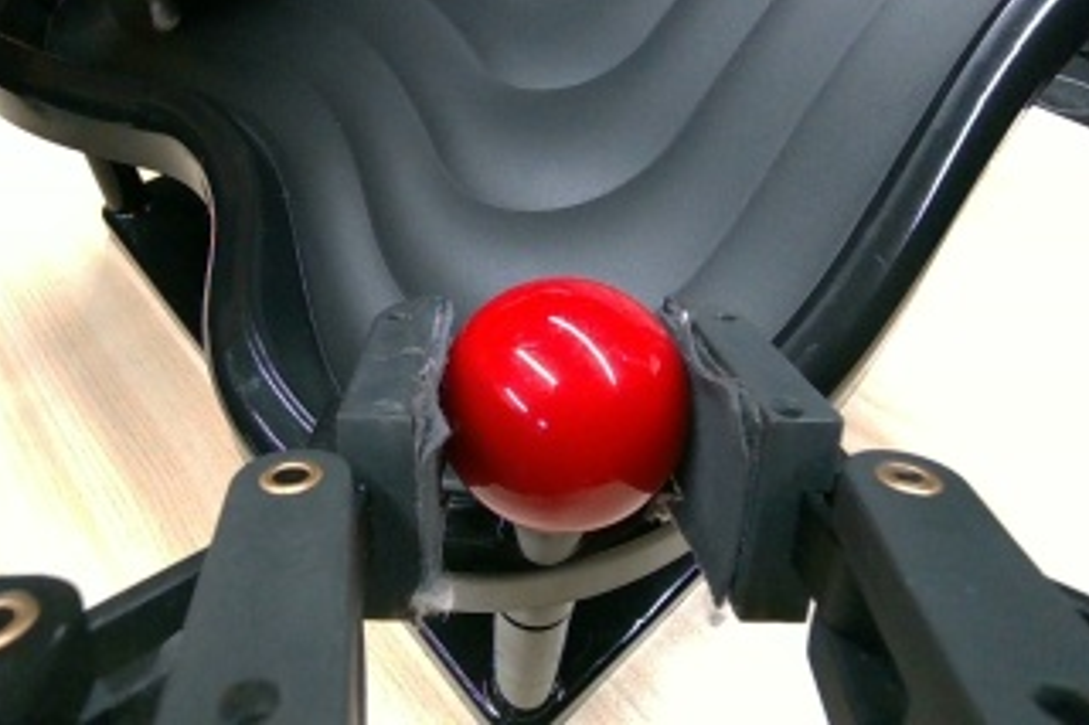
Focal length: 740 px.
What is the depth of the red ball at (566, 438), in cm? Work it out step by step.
Physical size: about 3.1 cm
Edges: (566, 280), (566, 529)
Size in pixels = 529 - 280 = 249 px
Distance from the camera = focal length * physical size / size in pixels = 740 * 3.1 / 249 = 9.2 cm
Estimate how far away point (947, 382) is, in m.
0.267
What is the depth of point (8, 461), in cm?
24.5
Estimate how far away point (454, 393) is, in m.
0.093
